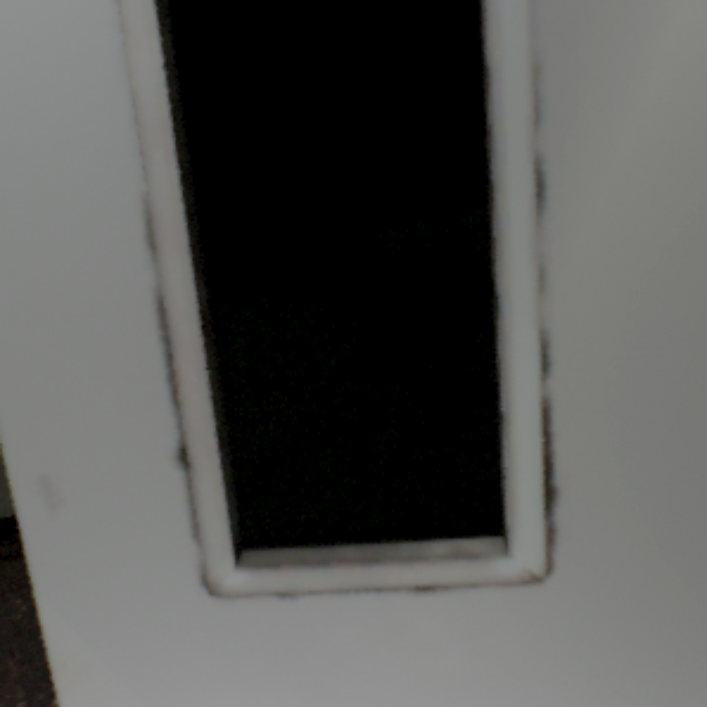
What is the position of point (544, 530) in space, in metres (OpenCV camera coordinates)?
(0.17, 0.16, 0.68)

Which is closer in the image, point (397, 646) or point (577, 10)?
point (577, 10)

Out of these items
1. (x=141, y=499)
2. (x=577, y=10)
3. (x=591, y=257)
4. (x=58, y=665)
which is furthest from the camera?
(x=58, y=665)

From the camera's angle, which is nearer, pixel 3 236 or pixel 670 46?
pixel 670 46

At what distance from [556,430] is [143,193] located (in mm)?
408

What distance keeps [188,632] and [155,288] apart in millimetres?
342

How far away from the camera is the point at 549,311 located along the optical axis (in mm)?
639

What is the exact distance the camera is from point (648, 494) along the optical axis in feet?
2.23

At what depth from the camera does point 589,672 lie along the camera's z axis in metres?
0.73

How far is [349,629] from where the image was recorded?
734mm

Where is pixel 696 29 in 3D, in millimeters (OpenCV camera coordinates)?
(259, -245, 574)

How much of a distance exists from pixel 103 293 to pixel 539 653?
0.52 meters

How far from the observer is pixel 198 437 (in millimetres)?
672

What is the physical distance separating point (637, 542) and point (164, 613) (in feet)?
1.47

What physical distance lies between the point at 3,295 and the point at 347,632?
17.5 inches

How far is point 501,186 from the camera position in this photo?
60 cm

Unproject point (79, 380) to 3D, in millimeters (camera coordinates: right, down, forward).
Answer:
(-246, 24, 677)

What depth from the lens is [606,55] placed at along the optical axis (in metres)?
0.58

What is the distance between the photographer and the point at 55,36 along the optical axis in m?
0.60

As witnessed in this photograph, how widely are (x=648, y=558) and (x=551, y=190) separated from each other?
35cm

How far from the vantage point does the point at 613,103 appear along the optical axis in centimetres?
59

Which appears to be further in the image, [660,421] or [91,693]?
[91,693]

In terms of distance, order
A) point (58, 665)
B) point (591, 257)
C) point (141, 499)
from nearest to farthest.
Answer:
point (591, 257)
point (141, 499)
point (58, 665)
